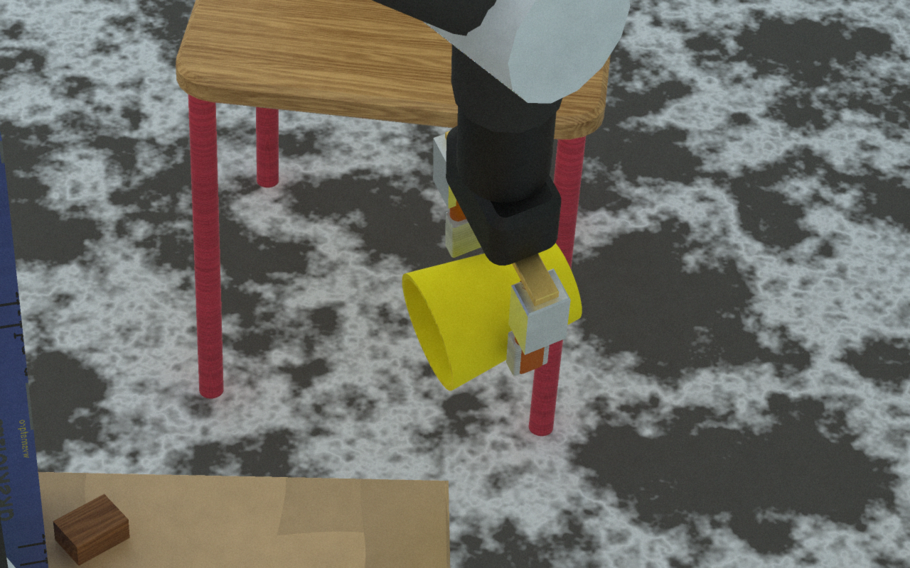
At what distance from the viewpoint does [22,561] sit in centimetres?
118.2

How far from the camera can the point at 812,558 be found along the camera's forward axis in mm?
2472

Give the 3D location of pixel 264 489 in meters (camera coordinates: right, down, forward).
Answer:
(-0.104, 0.112, 1.244)

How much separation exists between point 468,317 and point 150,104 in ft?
6.227

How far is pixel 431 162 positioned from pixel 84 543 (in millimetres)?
1782

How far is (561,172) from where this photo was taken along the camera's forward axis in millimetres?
2330

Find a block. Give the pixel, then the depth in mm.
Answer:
(91, 530), 1197 mm

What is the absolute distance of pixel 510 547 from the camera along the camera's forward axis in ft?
8.077

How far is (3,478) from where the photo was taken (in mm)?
1137

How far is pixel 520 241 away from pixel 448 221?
4.48 inches

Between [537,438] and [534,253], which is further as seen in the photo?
[537,438]

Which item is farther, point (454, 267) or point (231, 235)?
point (231, 235)

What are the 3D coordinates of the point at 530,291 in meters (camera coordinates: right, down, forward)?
(0.036, 0.004, 1.089)

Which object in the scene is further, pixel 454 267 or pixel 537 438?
pixel 537 438

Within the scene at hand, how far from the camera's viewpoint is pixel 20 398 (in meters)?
1.104

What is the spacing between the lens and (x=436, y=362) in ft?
3.983

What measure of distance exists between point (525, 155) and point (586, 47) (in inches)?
3.72

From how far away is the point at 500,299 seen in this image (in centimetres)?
117.0
